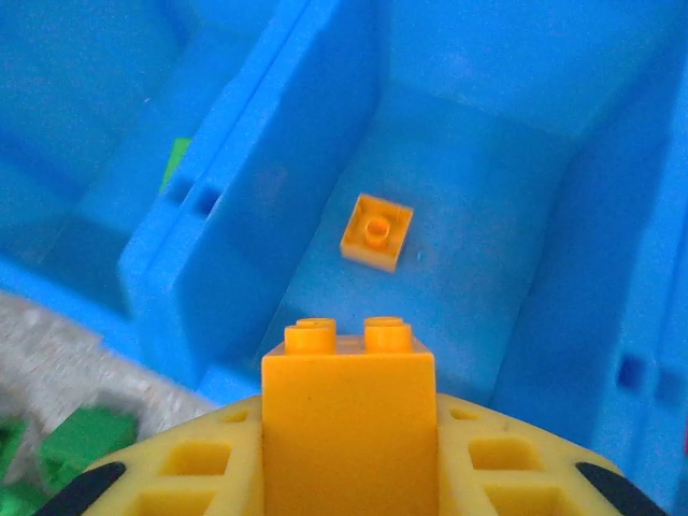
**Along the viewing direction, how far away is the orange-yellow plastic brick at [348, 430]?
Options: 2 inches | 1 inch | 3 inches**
3 inches

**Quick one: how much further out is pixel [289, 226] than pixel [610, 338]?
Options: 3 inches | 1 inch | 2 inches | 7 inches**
3 inches

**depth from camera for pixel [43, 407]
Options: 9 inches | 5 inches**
9 inches

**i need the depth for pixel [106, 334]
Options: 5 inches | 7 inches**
7 inches

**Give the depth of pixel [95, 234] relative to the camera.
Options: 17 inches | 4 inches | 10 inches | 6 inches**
10 inches

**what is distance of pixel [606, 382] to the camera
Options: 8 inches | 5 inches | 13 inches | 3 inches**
5 inches

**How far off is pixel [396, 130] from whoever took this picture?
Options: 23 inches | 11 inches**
11 inches

